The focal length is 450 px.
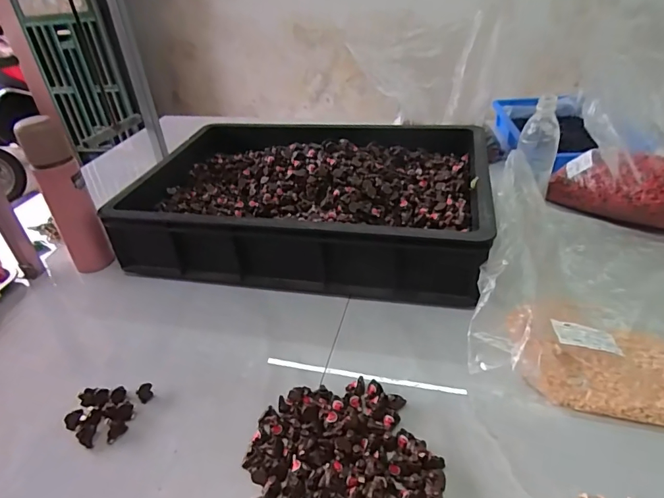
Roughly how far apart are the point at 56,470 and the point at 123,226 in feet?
1.18

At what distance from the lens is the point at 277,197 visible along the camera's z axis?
78.9 cm

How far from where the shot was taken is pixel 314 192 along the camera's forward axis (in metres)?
0.78

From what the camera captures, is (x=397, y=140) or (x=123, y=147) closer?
(x=397, y=140)

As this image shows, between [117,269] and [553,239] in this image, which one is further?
[117,269]

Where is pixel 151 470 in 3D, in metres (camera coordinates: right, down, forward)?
(-0.190, 0.232, 0.469)

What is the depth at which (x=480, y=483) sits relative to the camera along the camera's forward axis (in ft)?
1.44

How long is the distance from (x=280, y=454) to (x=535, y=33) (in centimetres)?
205.5

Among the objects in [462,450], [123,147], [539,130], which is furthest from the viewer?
[123,147]

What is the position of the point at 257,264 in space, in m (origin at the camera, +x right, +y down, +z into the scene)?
(-0.113, 0.023, 0.681)

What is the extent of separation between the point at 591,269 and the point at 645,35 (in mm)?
1698

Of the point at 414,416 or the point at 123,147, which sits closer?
the point at 414,416

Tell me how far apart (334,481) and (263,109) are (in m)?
2.26

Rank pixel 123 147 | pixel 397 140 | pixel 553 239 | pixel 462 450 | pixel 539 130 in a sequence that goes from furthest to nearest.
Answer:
pixel 123 147, pixel 397 140, pixel 539 130, pixel 553 239, pixel 462 450

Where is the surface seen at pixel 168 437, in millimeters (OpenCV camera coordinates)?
(-184, 211, 502)

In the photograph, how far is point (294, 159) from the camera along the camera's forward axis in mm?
835

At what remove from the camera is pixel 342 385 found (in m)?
0.54

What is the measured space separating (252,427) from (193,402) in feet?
0.29

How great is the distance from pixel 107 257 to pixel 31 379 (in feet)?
0.87

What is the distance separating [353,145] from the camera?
87.2 cm

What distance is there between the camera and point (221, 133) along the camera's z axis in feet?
3.16

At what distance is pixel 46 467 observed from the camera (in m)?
0.48

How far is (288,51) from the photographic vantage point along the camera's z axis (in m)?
2.30
